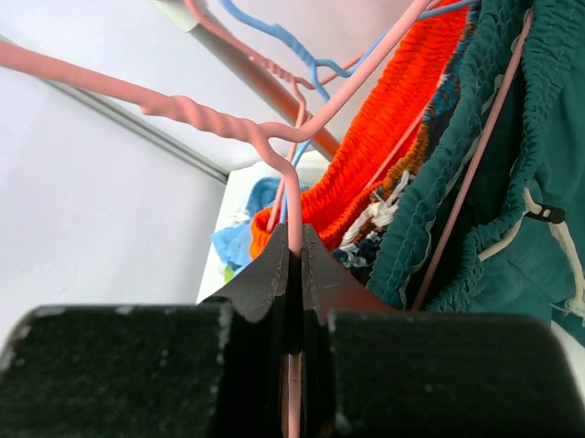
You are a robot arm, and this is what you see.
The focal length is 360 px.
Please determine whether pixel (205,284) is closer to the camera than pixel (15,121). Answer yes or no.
No.
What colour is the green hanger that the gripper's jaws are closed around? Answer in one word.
Pink
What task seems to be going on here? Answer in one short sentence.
The gripper seems to be handling a hanger on a rail of hanging clothes.
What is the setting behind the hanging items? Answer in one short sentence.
They hang in front of a plain, pale indoor wall.
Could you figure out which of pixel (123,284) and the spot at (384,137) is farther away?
Pixel (123,284).
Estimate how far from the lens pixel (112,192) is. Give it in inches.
About 30.7 inches.
